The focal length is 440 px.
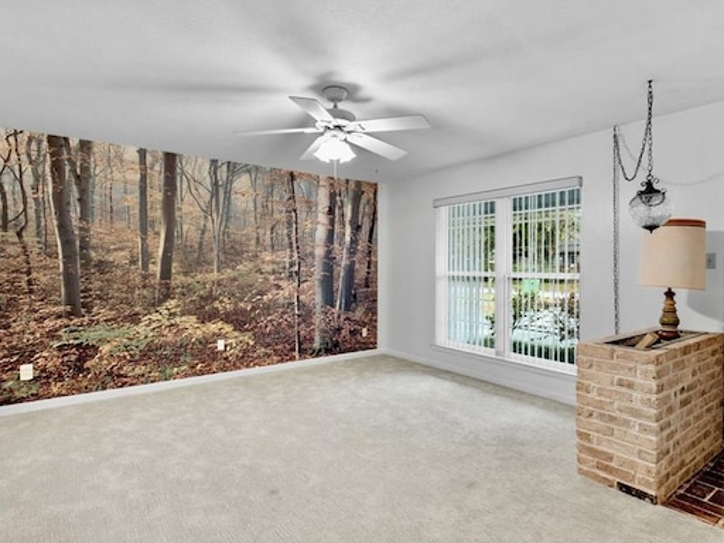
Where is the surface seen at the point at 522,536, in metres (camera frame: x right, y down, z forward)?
(0.75, 1.23, 2.06)

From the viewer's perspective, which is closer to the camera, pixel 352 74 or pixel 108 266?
pixel 352 74

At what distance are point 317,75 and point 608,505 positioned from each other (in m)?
2.92

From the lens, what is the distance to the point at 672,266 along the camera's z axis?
282cm

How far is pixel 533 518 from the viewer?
2.21 metres

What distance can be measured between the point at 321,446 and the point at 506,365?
2.36 m

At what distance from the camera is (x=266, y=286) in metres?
5.32

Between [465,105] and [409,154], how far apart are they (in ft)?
4.74

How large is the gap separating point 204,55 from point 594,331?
374 cm

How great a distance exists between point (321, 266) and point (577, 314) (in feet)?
10.1

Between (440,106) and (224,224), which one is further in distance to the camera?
(224,224)

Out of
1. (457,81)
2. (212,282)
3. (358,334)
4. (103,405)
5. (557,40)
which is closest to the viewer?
(557,40)

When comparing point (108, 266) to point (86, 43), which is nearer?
point (86, 43)

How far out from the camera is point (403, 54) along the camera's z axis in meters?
2.44

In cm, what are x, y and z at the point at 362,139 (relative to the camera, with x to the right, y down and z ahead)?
(0, -95, 315)

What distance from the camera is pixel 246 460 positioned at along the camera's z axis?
9.41ft

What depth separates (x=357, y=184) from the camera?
20.0 feet

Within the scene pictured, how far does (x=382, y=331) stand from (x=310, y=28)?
4.67m

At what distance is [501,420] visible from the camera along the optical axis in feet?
11.8

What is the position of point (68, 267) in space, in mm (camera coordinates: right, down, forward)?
(-2762, -34, 4143)

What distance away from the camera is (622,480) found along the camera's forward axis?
2.47 metres

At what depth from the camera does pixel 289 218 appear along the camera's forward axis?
5.48 meters

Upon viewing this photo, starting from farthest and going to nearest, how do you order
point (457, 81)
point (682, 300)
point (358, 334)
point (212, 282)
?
point (358, 334) → point (212, 282) → point (682, 300) → point (457, 81)
